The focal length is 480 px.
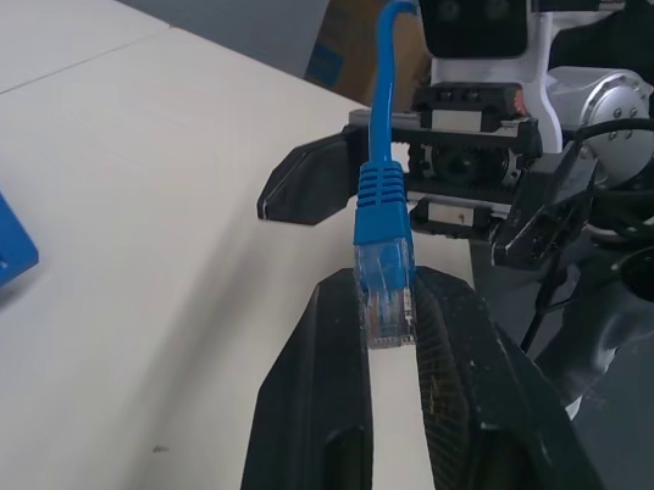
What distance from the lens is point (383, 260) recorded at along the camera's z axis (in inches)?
3.74

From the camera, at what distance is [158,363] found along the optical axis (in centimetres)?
22.7

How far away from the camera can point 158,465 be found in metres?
0.19

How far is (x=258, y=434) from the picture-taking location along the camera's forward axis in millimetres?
62

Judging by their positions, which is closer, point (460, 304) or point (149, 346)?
point (460, 304)

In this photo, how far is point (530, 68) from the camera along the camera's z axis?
176mm

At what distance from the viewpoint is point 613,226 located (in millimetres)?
280

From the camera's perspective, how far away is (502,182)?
7.28 inches

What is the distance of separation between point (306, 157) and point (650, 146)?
215mm

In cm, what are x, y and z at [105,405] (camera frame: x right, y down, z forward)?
(-9.2, 6.7, 20.4)

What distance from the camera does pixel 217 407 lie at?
22.2 centimetres

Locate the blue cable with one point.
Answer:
[383,210]

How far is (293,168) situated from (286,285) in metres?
0.14

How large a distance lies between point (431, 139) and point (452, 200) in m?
0.03

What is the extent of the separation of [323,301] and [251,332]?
18.9 centimetres

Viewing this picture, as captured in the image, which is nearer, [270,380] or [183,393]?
[270,380]

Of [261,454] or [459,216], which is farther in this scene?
[459,216]

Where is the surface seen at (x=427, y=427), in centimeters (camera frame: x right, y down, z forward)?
(1.6, 3.0, 7.8)
